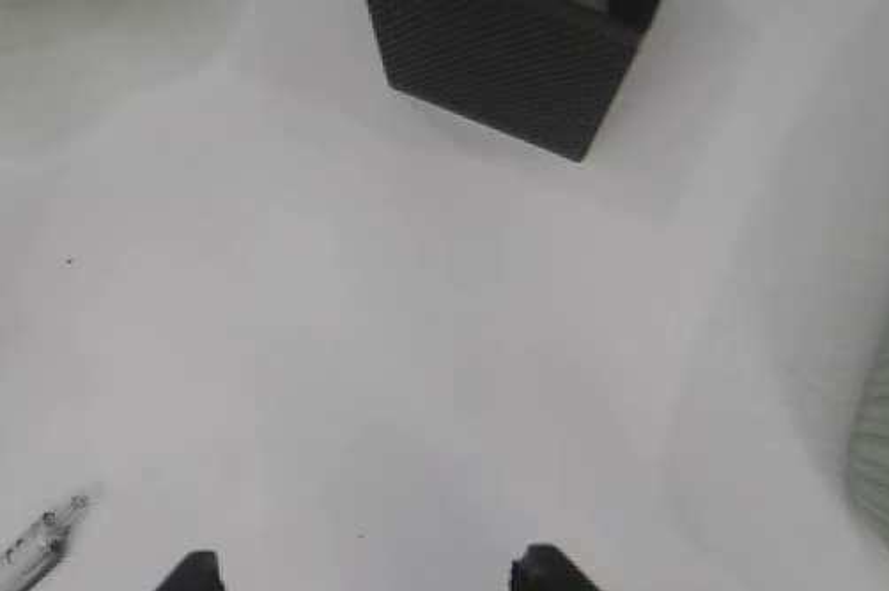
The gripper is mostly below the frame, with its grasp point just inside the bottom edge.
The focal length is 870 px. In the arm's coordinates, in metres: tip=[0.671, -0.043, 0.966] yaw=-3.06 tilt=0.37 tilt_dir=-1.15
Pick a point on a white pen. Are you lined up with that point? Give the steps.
White pen: at (36, 552)
Where the gripper would land: (420, 424)
Error right in the image ~ -0.132 m
Error up in the image ~ -0.044 m
Image right, in the arm's axes = (cos(yaw), sin(yaw)) = (cos(-3.06), sin(-3.06)) = (-0.997, -0.082)
Image up, in the arm's axes = (-sin(yaw), cos(yaw)) = (0.082, -0.997)
Move = error right * image right + error up * image up = -0.132 * (-0.997, -0.082) + (-0.044) * (0.082, -0.997) = (0.128, 0.055) m
New position = tip + move = (0.671, -0.043) + (0.128, 0.055) = (0.799, 0.012) m
Length of the move = sqrt(0.128**2 + 0.055**2) = 0.139 m
Lined up (within 0.02 m)? 0.139 >= 0.02, so no
